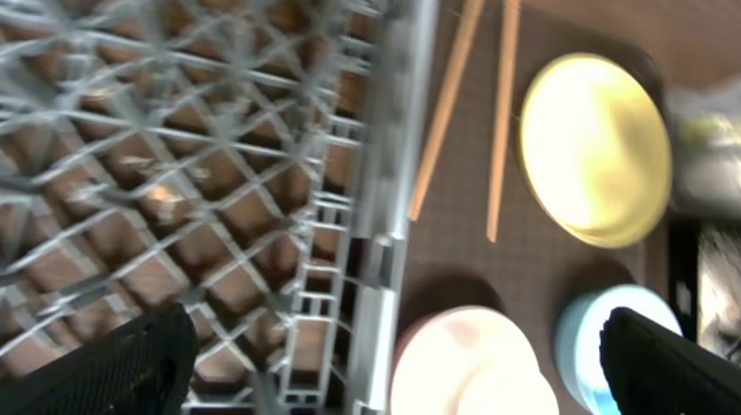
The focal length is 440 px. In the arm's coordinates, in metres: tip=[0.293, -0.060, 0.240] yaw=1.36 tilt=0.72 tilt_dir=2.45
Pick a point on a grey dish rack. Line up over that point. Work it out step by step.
Grey dish rack: at (170, 46)
Spot straight below the gripper: (270, 269)
Gap right in the image: about -0.078 m
Gap up in the image: about 0.153 m
Image right, in the arm's axes = (cos(yaw), sin(yaw)) = (cos(1.36), sin(1.36)) = (0.209, 0.978)
Image up, in the arm's axes = (-sin(yaw), cos(yaw)) = (-0.978, 0.209)
Move = gap right * image right + gap up * image up = -0.078 * (0.209, 0.978) + 0.153 * (-0.978, 0.209) = (-0.166, -0.044) m
Target = tip + move = (0.293, -0.060) + (-0.166, -0.044) = (0.127, -0.104) m
Length of the move = sqrt((-0.166)^2 + (-0.044)^2) = 0.172 m
Already lined up (within 0.02 m)? 0.172 >= 0.02, so no
